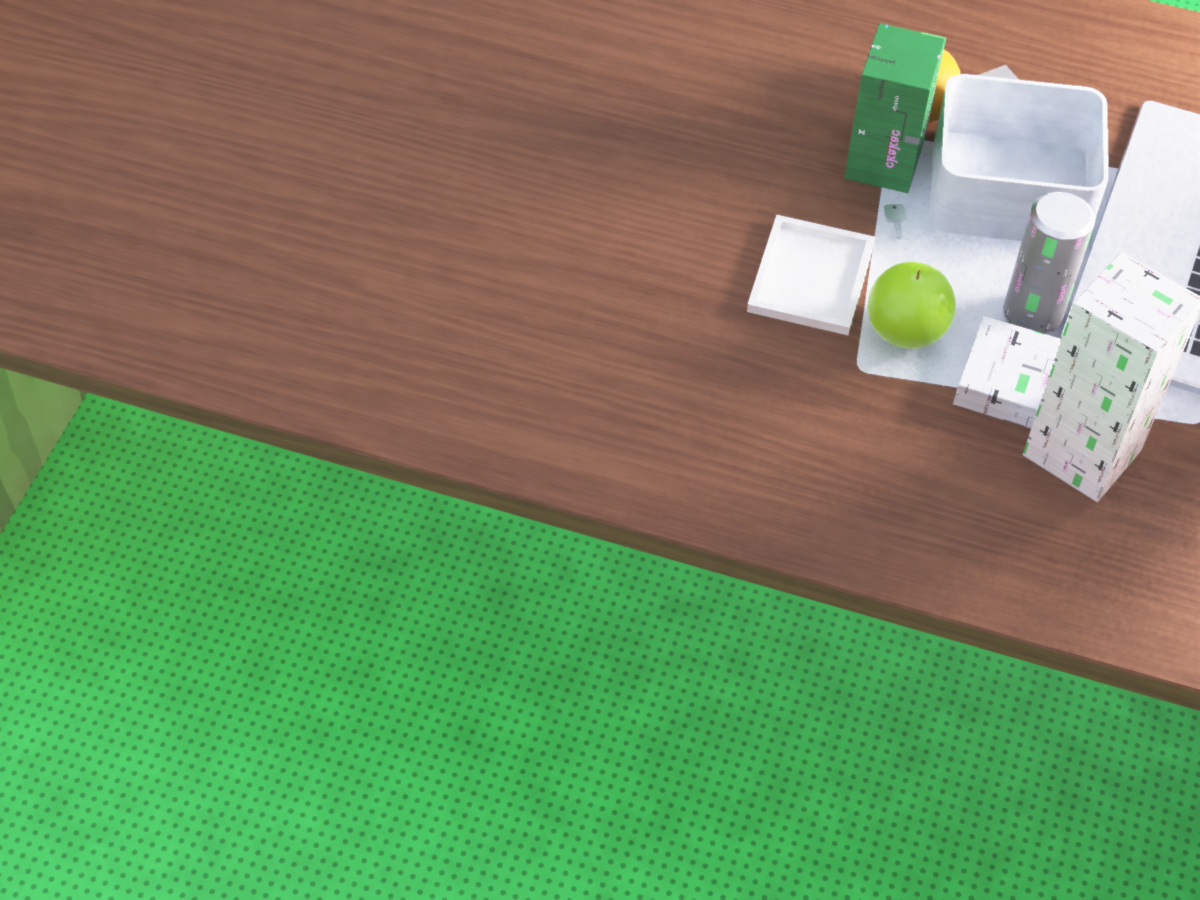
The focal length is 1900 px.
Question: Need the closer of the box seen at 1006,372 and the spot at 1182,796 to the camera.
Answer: the box seen at 1006,372

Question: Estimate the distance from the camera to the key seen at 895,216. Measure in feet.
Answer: 6 feet

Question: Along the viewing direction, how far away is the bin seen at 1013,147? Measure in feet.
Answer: 6 feet

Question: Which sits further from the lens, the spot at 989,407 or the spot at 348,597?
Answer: the spot at 348,597

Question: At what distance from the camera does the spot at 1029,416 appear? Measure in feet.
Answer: 5 feet

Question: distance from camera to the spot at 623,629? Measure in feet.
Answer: 8 feet

